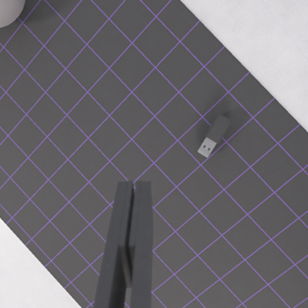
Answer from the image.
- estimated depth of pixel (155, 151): 193 mm
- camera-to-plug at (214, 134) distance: 171 mm
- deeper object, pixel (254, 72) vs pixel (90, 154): pixel (90, 154)
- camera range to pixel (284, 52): 169 mm
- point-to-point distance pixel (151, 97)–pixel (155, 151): 39 mm
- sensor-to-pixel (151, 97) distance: 189 mm
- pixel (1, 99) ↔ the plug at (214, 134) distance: 171 mm
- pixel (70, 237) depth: 215 mm
